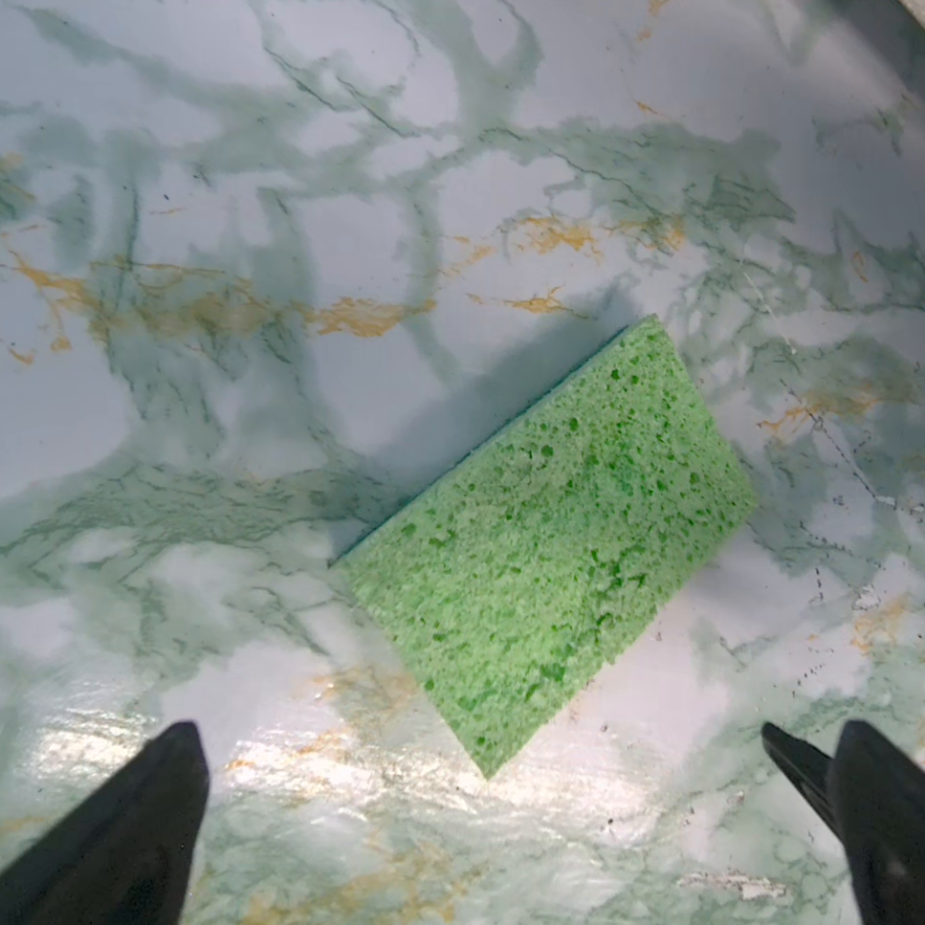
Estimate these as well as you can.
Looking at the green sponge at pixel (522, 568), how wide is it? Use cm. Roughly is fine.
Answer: 7 cm
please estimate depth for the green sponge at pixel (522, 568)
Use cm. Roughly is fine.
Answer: 18 cm
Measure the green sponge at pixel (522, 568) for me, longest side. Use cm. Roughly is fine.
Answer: 11 cm
